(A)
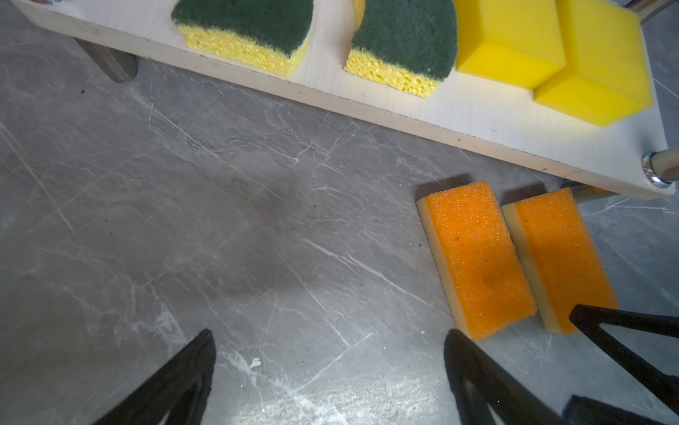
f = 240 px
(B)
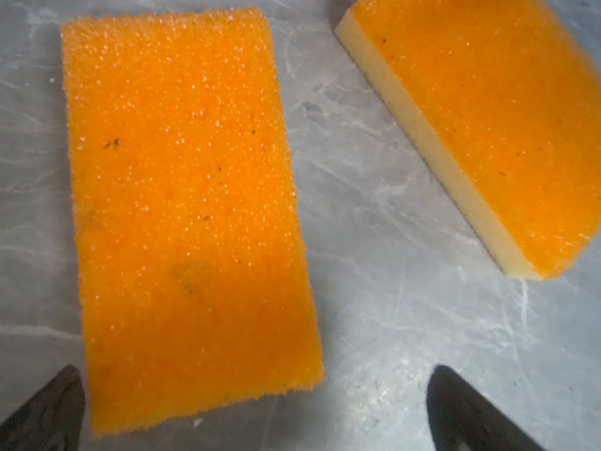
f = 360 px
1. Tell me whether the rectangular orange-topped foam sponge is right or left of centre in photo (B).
Left.
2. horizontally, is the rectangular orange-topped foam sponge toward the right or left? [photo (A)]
Right.
